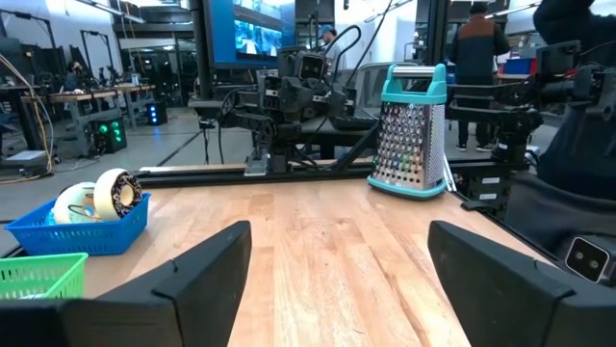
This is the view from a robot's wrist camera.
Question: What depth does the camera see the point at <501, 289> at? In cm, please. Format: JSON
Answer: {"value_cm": 7.2}

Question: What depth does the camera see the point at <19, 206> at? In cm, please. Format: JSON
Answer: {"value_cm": 258.9}

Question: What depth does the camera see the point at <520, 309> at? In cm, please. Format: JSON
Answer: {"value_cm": 6.7}

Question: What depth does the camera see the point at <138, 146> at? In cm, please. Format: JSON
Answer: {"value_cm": 434.0}

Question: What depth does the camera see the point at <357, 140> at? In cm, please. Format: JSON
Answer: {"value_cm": 102.3}

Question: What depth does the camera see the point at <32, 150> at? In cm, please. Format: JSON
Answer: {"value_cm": 349.3}

